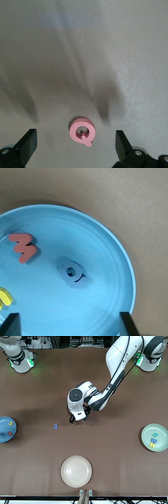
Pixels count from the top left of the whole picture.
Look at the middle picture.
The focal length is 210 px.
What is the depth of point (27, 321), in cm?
26.2
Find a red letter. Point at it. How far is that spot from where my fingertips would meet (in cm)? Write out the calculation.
Where the fingertips would meet: pixel (70, 318), depth ≈ 16.4 cm
Red letter: pixel (23, 248), depth ≈ 23.5 cm
Ahead = object depth − fingertip depth = 23.5 − 16.4 = 7.1 cm
Right of the fingertips ≈ -5.7 cm
Down from the fingertips ≈ -5.3 cm
Straight-line distance = √(ahead² + right² + down²) = √(7.1² + (-5.7)² + (-5.3)²) = 10.5 cm
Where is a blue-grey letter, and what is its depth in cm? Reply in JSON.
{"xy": [70, 273], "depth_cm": 24.6}
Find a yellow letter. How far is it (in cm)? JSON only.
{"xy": [0, 299], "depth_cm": 25.3}
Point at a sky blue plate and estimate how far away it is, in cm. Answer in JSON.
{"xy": [99, 247], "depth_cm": 23.6}
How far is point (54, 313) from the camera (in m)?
0.26
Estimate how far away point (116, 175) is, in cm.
22.5
